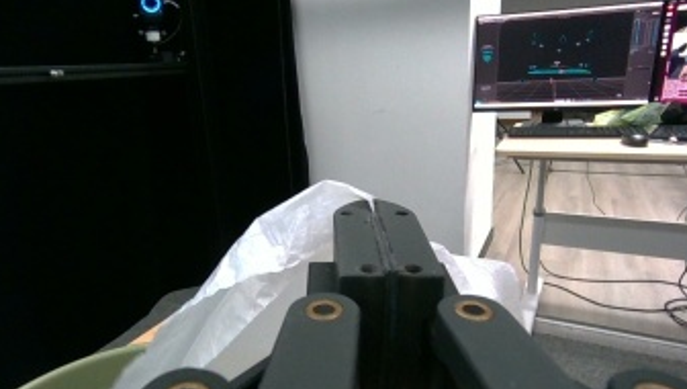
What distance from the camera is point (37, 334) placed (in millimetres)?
1269

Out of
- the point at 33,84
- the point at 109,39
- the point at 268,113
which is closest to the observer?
the point at 33,84

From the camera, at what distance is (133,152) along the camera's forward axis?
4.989 ft

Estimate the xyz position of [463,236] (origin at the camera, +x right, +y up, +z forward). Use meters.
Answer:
(0.505, -0.179, 1.891)

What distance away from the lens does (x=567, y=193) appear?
3.307m

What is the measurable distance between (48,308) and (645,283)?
2349mm

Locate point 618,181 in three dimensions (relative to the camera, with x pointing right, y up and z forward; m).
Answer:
(2.133, 0.100, 3.493)

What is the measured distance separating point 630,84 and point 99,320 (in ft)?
6.619

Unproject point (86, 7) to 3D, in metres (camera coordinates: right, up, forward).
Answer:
(-0.756, 0.551, 1.304)

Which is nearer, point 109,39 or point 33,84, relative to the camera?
point 33,84

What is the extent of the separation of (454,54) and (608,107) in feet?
1.927

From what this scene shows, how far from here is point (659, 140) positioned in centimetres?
140.2

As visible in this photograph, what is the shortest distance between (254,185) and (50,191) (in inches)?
26.07

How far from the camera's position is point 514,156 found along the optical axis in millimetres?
1455

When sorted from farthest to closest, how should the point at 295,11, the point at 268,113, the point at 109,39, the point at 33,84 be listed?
the point at 295,11 → the point at 268,113 → the point at 109,39 → the point at 33,84

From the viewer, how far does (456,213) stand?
73.93 inches

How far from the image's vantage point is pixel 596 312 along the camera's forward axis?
5.954 feet

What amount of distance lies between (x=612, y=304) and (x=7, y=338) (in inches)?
85.45

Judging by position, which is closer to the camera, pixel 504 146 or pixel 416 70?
pixel 504 146

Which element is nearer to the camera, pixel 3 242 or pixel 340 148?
pixel 3 242

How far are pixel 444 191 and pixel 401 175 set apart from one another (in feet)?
0.634

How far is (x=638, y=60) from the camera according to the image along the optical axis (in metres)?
1.591

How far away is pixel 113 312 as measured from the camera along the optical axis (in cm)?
149.5
